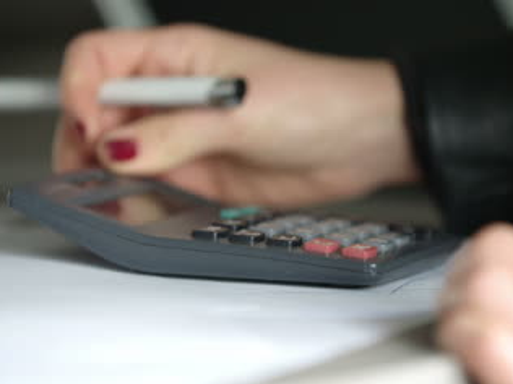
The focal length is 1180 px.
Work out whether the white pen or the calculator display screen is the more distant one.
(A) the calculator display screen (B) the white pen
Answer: B
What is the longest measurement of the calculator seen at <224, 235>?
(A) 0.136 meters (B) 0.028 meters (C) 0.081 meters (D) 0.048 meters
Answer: A
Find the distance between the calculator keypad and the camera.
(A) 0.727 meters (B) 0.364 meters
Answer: B
